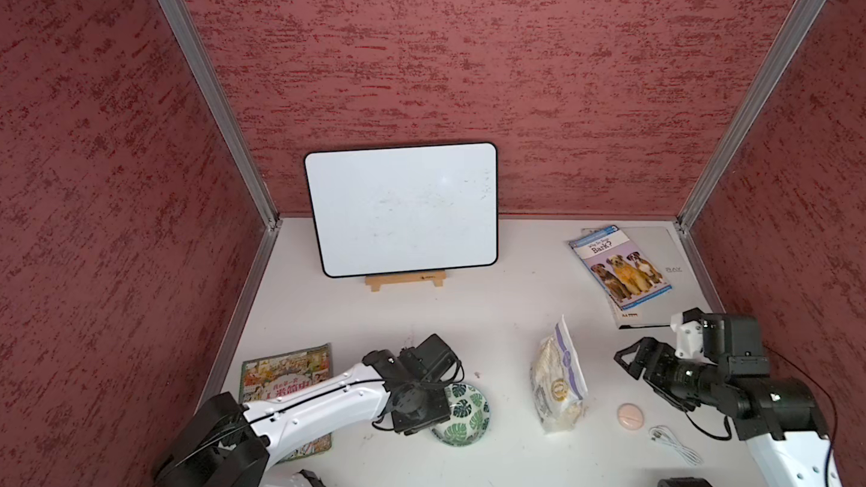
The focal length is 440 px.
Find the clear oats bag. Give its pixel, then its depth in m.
(560, 389), 0.767 m
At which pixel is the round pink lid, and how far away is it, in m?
(630, 415), 0.871 m
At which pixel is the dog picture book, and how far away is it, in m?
(631, 281), 1.064 m
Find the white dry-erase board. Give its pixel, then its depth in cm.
(385, 210), 97.5 cm
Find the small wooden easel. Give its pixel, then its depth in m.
(438, 278), 1.069 m
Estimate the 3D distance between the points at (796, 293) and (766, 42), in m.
0.517
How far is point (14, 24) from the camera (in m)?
0.545
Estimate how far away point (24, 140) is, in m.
0.557
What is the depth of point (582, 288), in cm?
108.9
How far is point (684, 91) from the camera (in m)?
0.980
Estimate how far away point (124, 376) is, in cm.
72.9
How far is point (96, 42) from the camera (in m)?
0.672
